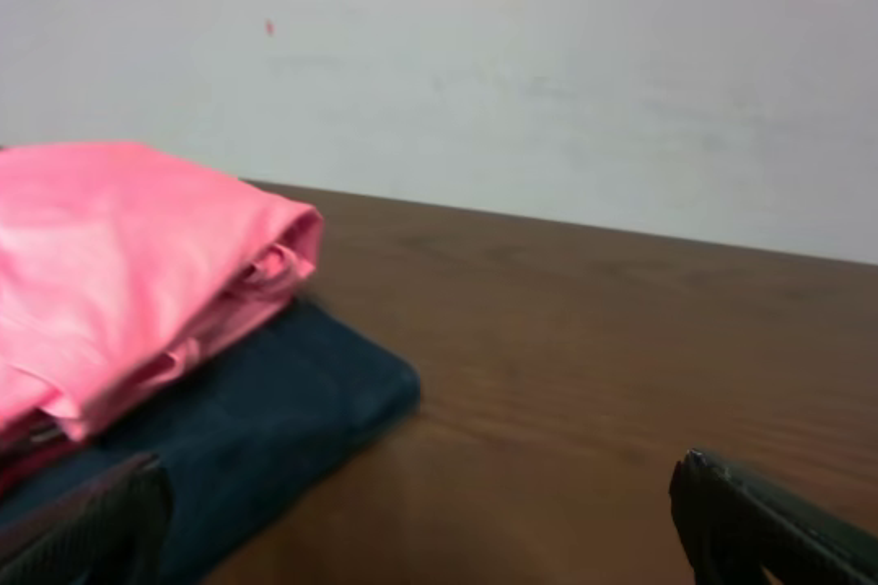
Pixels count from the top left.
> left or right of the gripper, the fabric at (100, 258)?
left
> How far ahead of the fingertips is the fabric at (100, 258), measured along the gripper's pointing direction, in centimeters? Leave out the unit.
13.8
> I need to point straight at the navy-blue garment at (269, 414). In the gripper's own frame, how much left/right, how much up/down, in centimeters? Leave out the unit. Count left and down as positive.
(+7.3, +9.0)
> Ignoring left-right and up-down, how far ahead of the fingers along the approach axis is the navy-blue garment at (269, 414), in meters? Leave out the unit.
0.128
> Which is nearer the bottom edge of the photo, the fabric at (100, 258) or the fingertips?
the fingertips
